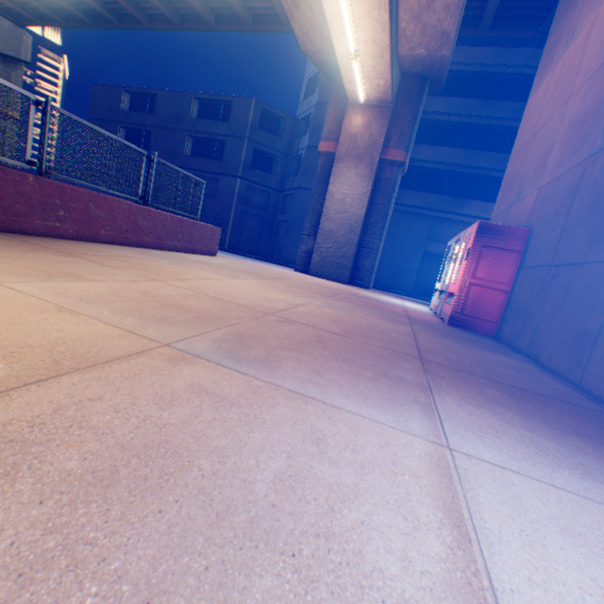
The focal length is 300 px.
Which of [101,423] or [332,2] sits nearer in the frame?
[101,423]

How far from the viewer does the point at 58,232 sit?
205 inches

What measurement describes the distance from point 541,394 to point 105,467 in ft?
10.1

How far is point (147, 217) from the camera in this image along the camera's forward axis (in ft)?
22.5

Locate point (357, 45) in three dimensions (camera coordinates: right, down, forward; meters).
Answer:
(1.42, -6.59, 7.76)

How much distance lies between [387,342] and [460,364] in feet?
2.28

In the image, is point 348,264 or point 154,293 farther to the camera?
point 348,264

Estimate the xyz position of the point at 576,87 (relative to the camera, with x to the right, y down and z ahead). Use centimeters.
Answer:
(460, -360, 507)

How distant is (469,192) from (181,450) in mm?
23670

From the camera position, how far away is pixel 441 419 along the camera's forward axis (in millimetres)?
1583

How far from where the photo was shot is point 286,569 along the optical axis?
654 millimetres

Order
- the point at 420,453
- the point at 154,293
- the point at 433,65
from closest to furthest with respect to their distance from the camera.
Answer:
the point at 420,453 < the point at 154,293 < the point at 433,65

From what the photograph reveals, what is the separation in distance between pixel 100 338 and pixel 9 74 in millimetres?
24886

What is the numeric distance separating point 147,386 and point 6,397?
1.38 ft

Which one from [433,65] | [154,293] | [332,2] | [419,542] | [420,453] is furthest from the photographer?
[433,65]

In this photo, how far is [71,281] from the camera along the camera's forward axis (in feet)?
8.56

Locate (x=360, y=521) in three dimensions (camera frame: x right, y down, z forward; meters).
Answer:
(0.16, 0.60, 0.82)

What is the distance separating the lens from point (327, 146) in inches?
440

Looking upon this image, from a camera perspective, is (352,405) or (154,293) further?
(154,293)

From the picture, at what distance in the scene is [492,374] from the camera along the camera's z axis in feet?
9.20

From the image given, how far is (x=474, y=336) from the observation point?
5133mm

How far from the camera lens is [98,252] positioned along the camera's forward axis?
186 inches

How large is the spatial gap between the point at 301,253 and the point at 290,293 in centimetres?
701
